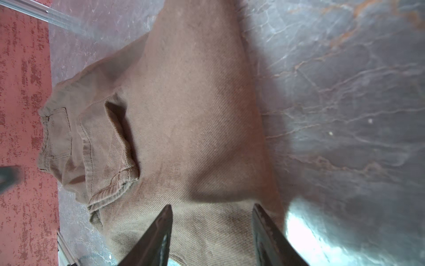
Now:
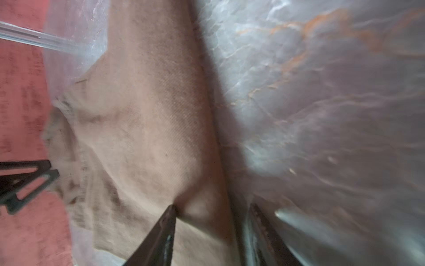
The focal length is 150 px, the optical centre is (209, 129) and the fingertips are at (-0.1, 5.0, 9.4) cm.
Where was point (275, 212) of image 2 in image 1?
[310, 172]
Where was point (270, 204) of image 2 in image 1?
[306, 165]
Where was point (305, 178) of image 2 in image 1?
[344, 139]
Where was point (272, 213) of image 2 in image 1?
[307, 173]
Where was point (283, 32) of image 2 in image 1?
[335, 12]
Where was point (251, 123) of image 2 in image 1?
[294, 93]
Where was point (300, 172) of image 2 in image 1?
[339, 134]
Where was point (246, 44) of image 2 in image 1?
[297, 21]
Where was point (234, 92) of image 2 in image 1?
[279, 64]
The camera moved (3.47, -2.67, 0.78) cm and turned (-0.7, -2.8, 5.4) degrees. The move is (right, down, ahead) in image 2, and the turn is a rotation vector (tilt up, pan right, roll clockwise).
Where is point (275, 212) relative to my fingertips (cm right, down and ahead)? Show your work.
Match in image 1: (310, 172)
Lens distortion: small
Without the rotation = (310, 172) rotated by (0.7, 2.8, -5.4) degrees = (324, 161)
Shift in y = 161 - 212 = -51 px
Pixels from centre = 161 - 129 = 32 px
Depth = (focal length × move down - pixels from centre × move ahead) / shift = (150 × (-2.67) - 32 × 0.78) / (-51) = (-400.5 - 24.96) / (-51) = -425.46 / (-51) = 8.3 cm
Right of the camera ≈ 3.7 cm
Down from the camera ≈ 4.4 cm
From the fingertips = (right, down, depth) - fingertips = (3.7, 4.4, 8.3) - (-0.1, 5.0, 9.4) = (3.8, -0.6, -1.1) cm
Would closing now pinch that exact spot? maybe
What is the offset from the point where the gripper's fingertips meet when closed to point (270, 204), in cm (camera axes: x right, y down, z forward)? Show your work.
Match in image 1: (306, 165)
Lens distortion: small
Without the rotation = (306, 165) rotated by (0.7, 2.8, -5.4) degrees = (319, 154)
Shift in y = 154 - 204 = -50 px
Pixels from centre = 154 - 129 = 25 px
Depth = (focal length × move down - pixels from centre × move ahead) / shift = (150 × (-2.67) - 25 × 0.78) / (-50) = (-400.5 - 19.5) / (-50) = -420 / (-50) = 8.4 cm
Right of the camera ≈ 3.4 cm
Down from the camera ≈ 4.0 cm
From the fingertips = (right, down, depth) - fingertips = (3.4, 4.0, 8.4) - (-0.1, 5.0, 9.4) = (3.5, -1.0, -1.0) cm
Would closing now pinch that exact spot? maybe
